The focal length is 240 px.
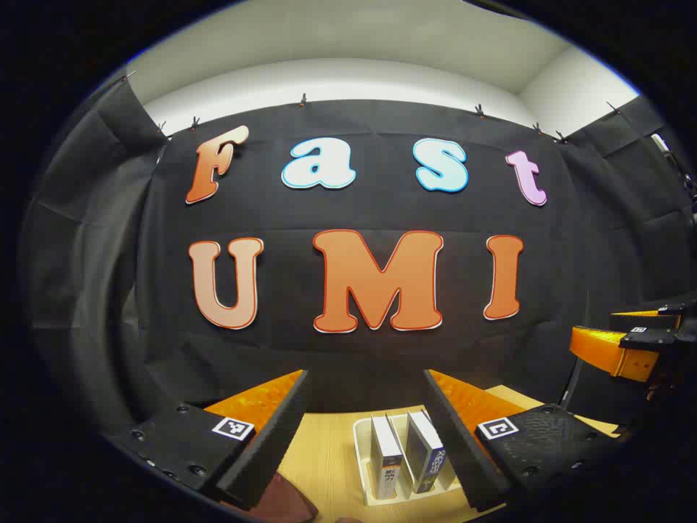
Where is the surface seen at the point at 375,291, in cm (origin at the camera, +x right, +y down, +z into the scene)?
(7.7, 9.7, 65.0)

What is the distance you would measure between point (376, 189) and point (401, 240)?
204mm

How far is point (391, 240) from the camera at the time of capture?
2.200 feet

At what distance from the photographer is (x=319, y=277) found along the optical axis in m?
0.66

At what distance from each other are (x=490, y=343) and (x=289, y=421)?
31.70 inches

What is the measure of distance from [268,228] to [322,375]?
1.788 ft

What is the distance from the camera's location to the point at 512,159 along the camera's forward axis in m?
0.72

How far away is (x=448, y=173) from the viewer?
2.306 feet

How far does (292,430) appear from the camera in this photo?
0.09 metres

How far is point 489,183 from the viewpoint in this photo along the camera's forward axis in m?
0.71

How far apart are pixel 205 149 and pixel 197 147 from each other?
0.227 feet

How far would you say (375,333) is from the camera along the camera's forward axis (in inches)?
25.57

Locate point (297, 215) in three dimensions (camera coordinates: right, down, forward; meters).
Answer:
(-0.158, -0.160, 0.688)

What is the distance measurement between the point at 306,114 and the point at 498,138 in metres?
0.83

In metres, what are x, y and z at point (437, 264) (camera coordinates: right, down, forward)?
(0.268, 0.010, 0.665)

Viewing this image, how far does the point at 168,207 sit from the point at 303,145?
0.61 metres

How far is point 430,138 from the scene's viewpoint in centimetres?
72.6

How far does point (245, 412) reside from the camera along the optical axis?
0.08m
